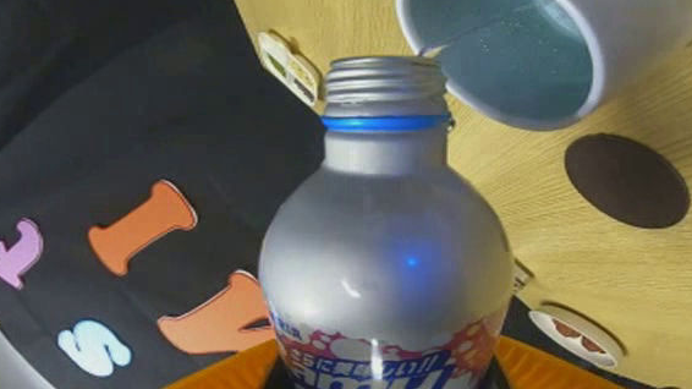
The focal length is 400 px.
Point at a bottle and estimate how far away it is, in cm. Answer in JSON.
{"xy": [388, 267], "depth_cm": 7.9}
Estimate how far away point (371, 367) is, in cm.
8.5
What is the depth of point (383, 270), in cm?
7.9
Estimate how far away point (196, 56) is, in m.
0.623
